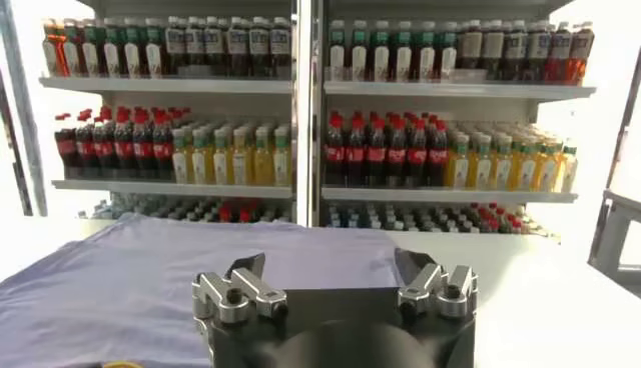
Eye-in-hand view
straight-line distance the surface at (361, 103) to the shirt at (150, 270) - 110.8 centimetres
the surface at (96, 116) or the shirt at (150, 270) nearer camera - the shirt at (150, 270)
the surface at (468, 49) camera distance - 106.4 centimetres
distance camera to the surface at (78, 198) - 188.2 centimetres
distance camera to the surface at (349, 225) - 123.8 centimetres
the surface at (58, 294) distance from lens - 42.4 centimetres
